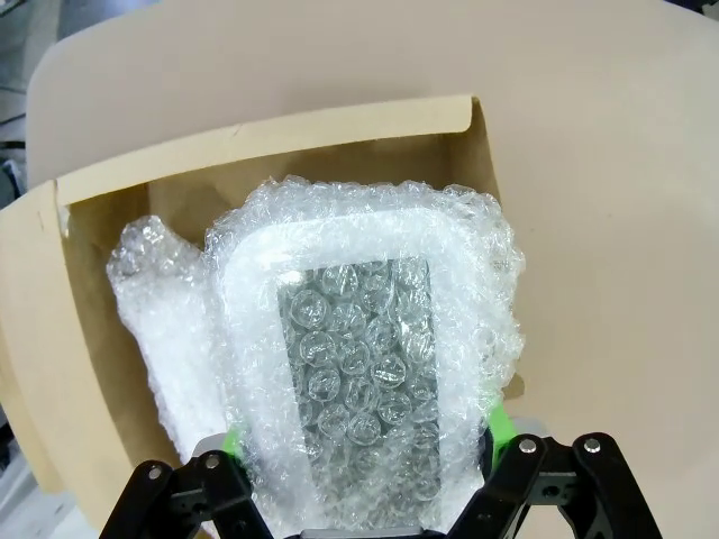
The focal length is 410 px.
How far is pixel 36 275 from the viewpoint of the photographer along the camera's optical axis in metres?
0.158

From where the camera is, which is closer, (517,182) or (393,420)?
(393,420)

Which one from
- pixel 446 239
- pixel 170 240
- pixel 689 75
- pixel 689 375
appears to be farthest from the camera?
pixel 689 375

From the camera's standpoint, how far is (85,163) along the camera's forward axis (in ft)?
0.733

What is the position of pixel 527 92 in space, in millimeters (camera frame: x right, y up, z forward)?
(96, 108, 210)

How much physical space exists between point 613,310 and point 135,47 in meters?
0.361

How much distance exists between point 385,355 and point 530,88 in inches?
7.57

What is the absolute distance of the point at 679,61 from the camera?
0.195m

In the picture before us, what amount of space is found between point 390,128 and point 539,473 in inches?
4.50

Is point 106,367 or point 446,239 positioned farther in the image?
point 106,367

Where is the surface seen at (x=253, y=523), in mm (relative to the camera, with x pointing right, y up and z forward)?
(-24, -55, 77)

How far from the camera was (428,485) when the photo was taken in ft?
0.372

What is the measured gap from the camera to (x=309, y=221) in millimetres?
96

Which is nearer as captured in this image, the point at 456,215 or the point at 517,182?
the point at 456,215

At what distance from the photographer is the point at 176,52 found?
0.686ft

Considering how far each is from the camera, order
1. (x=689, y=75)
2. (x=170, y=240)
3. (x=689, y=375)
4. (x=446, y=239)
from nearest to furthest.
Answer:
(x=446, y=239) → (x=170, y=240) → (x=689, y=75) → (x=689, y=375)

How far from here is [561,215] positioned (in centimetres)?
22.5

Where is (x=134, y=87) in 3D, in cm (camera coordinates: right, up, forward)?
(-14.7, 12.1, 21.3)

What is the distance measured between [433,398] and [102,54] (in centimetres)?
28.8

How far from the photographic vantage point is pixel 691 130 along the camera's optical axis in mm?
206

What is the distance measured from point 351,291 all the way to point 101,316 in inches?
5.75

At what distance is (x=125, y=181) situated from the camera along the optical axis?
140mm

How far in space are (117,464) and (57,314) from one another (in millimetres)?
85
